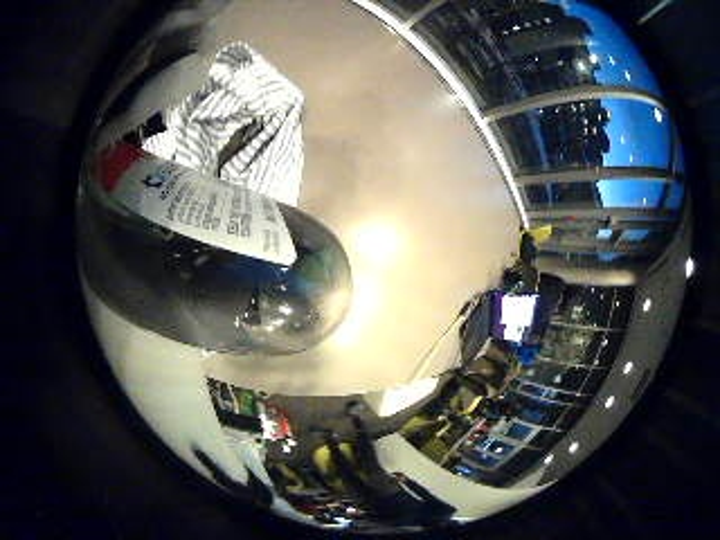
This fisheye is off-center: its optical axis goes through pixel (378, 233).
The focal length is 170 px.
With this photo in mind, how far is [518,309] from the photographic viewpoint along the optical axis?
1.907 feet

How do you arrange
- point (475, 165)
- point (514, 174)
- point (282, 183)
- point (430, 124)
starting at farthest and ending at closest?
point (514, 174) > point (475, 165) > point (430, 124) > point (282, 183)

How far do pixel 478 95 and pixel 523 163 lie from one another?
2.01 metres

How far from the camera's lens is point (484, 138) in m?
1.59

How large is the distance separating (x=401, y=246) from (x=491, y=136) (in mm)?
2090

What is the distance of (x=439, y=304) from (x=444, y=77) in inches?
69.40

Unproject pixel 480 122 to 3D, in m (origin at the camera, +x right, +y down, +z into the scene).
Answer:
(1.027, -1.088, 1.464)

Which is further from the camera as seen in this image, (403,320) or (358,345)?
(403,320)

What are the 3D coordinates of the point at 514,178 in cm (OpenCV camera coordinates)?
(206.3, -73.5, 220.2)

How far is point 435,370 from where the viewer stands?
0.46 m

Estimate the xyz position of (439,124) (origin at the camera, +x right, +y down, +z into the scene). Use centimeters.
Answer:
(16.8, -30.0, 44.6)

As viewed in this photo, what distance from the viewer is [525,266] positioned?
842mm

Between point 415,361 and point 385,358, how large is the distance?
12.5cm

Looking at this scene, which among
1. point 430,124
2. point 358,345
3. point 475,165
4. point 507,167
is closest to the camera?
point 358,345

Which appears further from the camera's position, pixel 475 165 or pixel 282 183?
pixel 475 165

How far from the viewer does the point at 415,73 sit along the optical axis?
0.39 metres

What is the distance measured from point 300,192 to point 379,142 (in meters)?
0.18

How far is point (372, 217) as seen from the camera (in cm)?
31.9

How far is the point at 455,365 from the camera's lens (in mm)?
552

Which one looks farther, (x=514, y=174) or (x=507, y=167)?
(x=514, y=174)

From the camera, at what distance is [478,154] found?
1.978 ft

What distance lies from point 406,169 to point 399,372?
521mm

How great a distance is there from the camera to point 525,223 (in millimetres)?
2696
